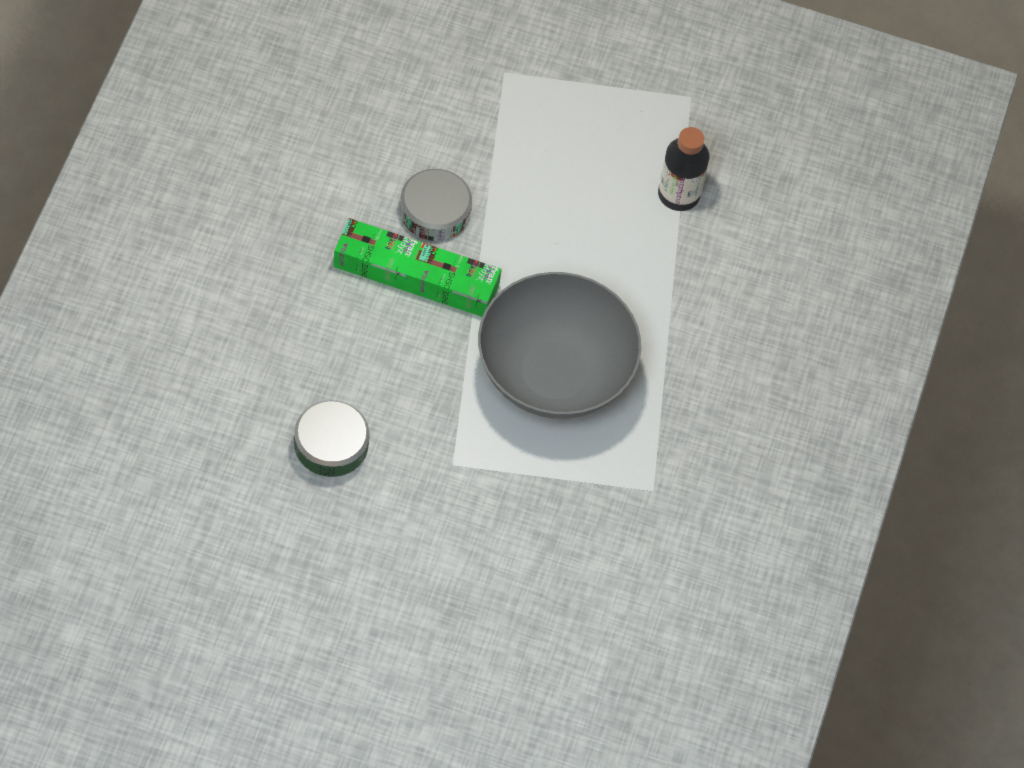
Prompt: Find the distance between the point at column 674, row 433 and the camera. (in feet) Reply in plain English.
Response: Looking through the camera, the point at column 674, row 433 is about 12.3 ft away.

Prompt: What depth would a depth sensor at the camera report for the can @ column 331, row 438 in feet? Reply in plain English.
Response: From the viewpoint of this photo, the can @ column 331, row 438 is 12.1 ft away.

Prompt: i need the depth for the bowl @ column 559, row 344
(in feet) Reply in plain English.
Response: In this image, the depth of the bowl @ column 559, row 344 is roughly 12.4 ft.

Prompt: what depth is the box @ column 416, row 267 at
(in feet) Reply in plain English.
Response: The box @ column 416, row 267 appears at a camera distance of 12.4 ft.

Prompt: what's the real distance the box @ column 416, row 267 to the can @ column 331, row 438
(in feet) Reply in plain English.
Response: In the real scene, the box @ column 416, row 267 and the can @ column 331, row 438 are separated by 0.8 ft, point to point.

